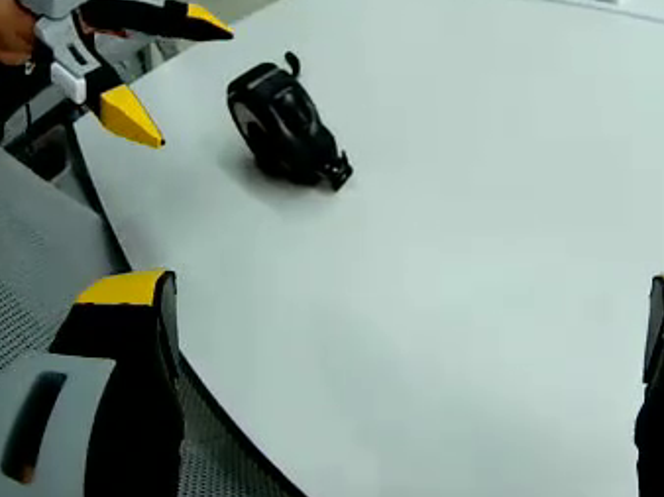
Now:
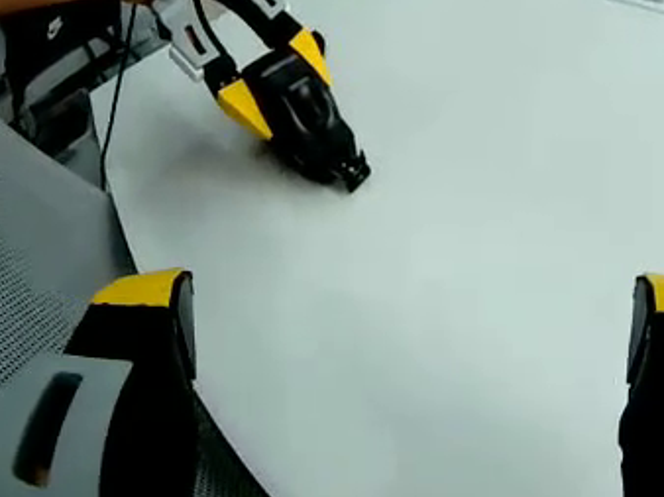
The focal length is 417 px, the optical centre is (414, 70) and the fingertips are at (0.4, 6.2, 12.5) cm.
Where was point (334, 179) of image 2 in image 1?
[320, 180]
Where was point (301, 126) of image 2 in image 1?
[287, 132]
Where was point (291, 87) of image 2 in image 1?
[276, 96]
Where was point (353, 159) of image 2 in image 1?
[336, 160]
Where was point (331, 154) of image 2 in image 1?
[315, 156]
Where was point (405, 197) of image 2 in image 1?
[391, 200]
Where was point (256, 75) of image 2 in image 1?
[243, 87]
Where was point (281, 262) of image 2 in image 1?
[274, 259]
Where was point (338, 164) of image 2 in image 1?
[323, 165]
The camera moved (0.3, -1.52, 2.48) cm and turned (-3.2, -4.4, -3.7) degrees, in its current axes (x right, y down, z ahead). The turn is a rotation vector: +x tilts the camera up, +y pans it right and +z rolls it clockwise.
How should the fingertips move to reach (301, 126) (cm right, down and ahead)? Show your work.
In image 1: (287, 132)
Lens distortion: small
Without the rotation = (287, 132) rotated by (3.2, 4.4, 3.7) degrees = (319, 100)
Shift in y = 100 − 126 = -26 px
Pixels from centre = 100 − 70 = 30 px
Depth = (focal length × move down − pixels from centre × move ahead) / shift = (417 × (-1.52) − 30 × 2.48) / (-26) = (-633.84 − 74.4) / (-26) = -708.24 / (-26) = 27.2 cm
Right of the camera ≈ -7.6 cm
Down from the camera ≈ 3.8 cm
From the fingertips = (right, down, depth) − fingertips = (-7.6, 3.8, 27.2) − (0.4, 6.2, 12.5) = (-8.0, -2.4, 14.7) cm
Between the fingers? no
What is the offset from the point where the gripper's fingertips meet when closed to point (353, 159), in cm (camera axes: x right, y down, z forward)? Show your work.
In image 1: (336, 160)
Lens distortion: small
Without the rotation = (336, 160) rotated by (3.2, 4.4, 3.7) degrees = (365, 131)
Shift in y = 131 − 159 = -28 px
Pixels from centre = 131 − 70 = 61 px
Depth = (focal length × move down − pixels from centre × move ahead) / shift = (417 × (-1.52) − 61 × 2.48) / (-28) = (-633.84 − 151.28) / (-28) = -785.12 / (-28) = 28.0 cm
Right of the camera ≈ -4.2 cm
Down from the camera ≈ 6.1 cm
From the fingertips = (right, down, depth) − fingertips = (-4.2, 6.1, 28.0) − (0.4, 6.2, 12.5) = (-4.6, -0.1, 15.5) cm
Between the fingers? no
